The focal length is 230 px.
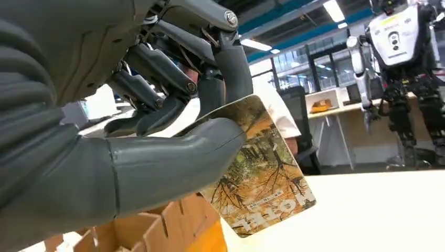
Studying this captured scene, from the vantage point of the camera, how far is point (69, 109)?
2.113 feet

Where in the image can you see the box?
(158, 233)

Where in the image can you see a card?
(265, 181)

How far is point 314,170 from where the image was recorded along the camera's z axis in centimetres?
110.8
